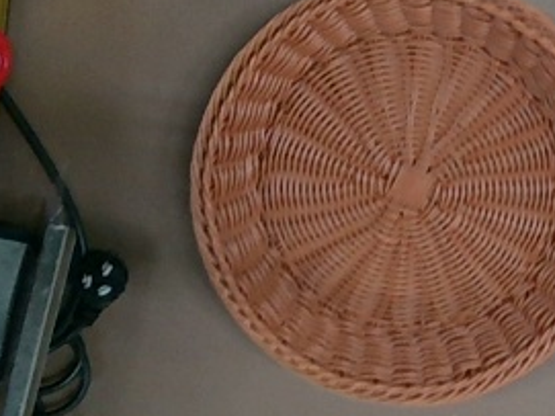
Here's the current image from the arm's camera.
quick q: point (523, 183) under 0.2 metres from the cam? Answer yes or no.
no

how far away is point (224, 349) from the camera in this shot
~0.618 metres

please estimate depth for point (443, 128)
~0.544 metres

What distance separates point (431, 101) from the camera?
~0.542 metres

